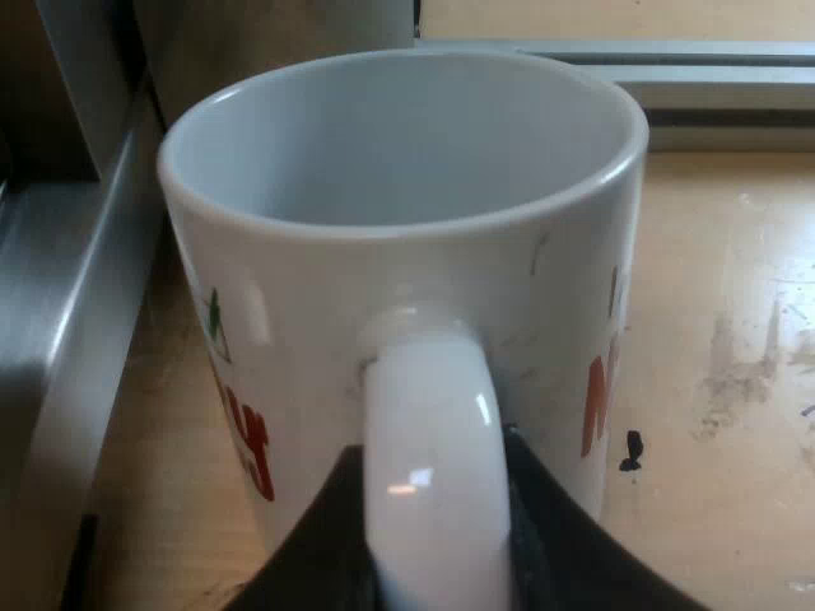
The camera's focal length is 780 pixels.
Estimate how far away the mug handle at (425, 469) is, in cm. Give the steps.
Actual size ≈ 1.6 cm
Edge pixels: (365, 471), (505, 467)
Size in pixels = √((505 − 365)² + (471 − 467)²) = 140 px
Distance from the camera = focal length × actual size / size in pixels = 780 × 1.6 / 140 = 8.9 cm
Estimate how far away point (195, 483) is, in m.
0.203
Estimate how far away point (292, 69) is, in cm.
15.2
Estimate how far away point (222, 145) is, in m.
0.144
